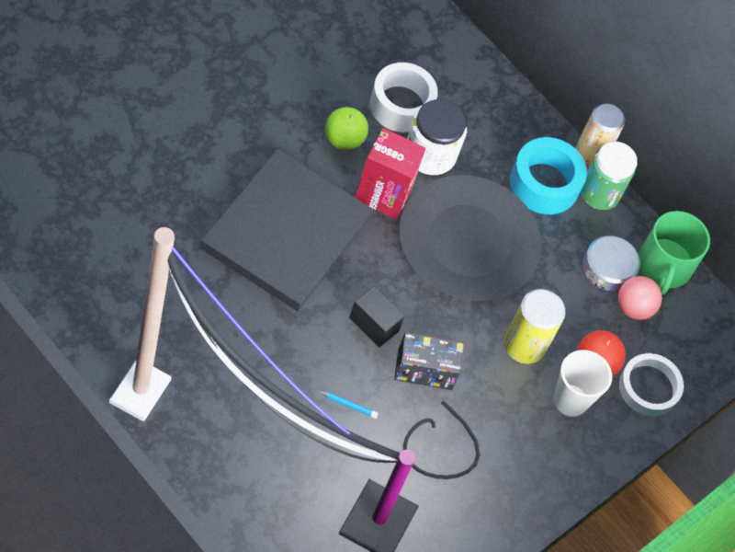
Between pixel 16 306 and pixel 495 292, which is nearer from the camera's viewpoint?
pixel 16 306

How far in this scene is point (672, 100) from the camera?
330.8 centimetres

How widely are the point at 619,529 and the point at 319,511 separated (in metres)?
1.23

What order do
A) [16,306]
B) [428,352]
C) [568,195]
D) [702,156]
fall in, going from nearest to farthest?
[16,306], [428,352], [568,195], [702,156]

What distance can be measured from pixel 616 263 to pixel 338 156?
46.6cm

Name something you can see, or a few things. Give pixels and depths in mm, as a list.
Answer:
- can [610,262]: 3051 mm

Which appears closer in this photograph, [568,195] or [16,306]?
[16,306]

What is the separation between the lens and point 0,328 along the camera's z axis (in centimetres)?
252.8

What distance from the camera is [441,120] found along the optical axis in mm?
3049

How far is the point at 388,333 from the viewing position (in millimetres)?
2923

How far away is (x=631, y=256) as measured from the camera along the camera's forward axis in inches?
120.60

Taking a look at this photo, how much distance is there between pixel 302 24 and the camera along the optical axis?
3218 millimetres

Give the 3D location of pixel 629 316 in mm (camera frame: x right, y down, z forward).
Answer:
(404, 63, 3028)

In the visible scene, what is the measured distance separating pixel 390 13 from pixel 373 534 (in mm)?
932

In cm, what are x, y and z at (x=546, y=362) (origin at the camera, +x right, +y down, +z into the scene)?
(27.1, 13.0, 298.5)

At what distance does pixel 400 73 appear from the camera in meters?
3.16

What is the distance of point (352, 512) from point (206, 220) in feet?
1.71

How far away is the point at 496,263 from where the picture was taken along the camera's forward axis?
3.05 metres
